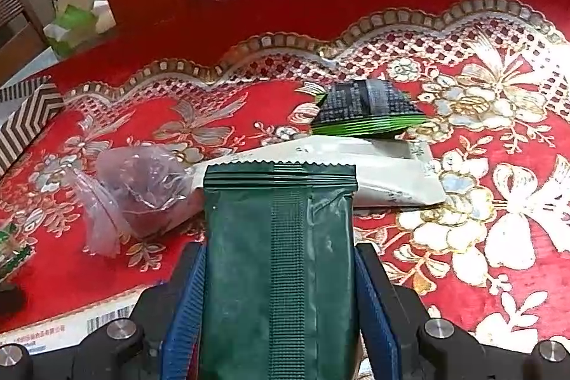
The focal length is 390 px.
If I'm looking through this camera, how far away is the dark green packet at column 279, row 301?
approx. 10.1cm
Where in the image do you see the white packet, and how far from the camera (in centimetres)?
column 394, row 176, 19.6cm
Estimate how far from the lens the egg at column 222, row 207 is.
egg not found
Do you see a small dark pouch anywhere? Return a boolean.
true
